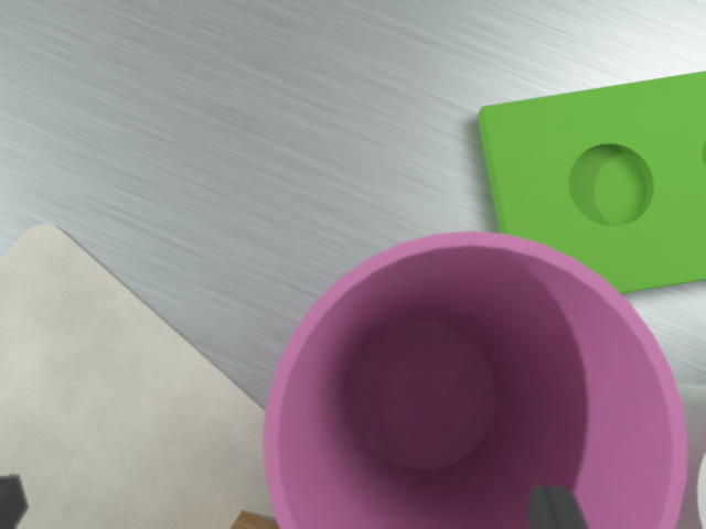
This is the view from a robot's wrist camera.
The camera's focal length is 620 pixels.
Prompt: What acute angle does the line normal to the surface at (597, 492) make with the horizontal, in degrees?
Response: 7

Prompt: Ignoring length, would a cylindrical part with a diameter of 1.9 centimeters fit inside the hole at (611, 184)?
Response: yes

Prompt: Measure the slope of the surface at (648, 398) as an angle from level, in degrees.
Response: 83

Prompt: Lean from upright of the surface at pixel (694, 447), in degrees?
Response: 1

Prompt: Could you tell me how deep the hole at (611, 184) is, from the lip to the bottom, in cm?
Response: 0.6

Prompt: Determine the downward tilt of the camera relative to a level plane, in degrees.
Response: 83

